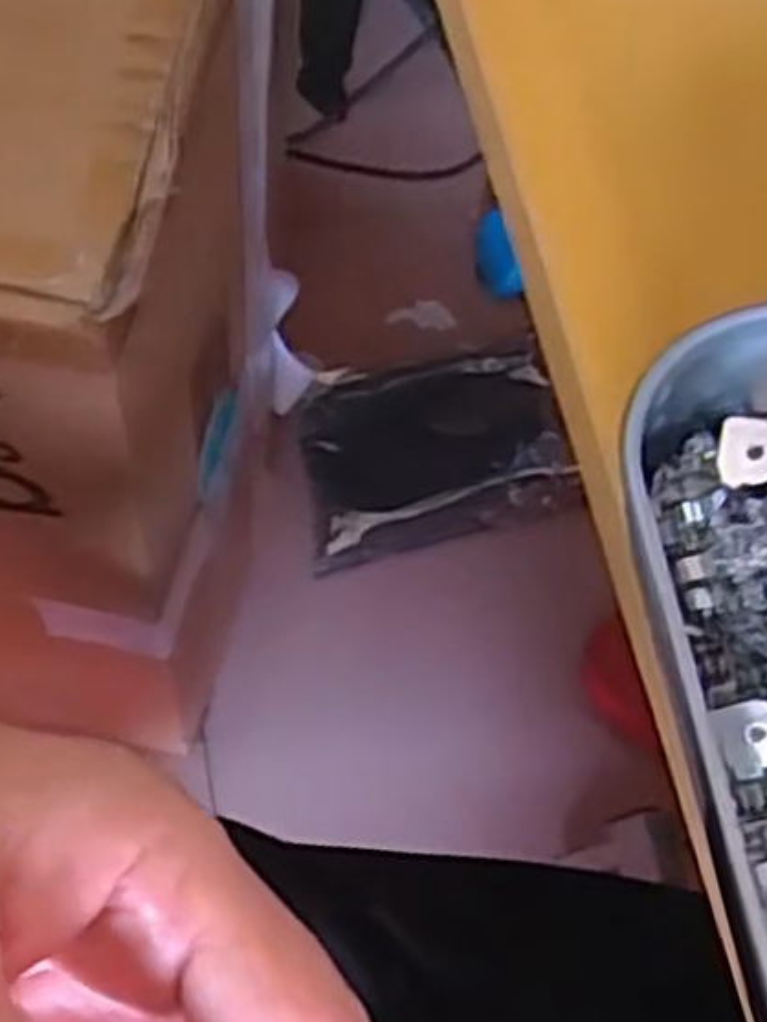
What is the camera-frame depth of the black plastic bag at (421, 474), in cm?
79.3
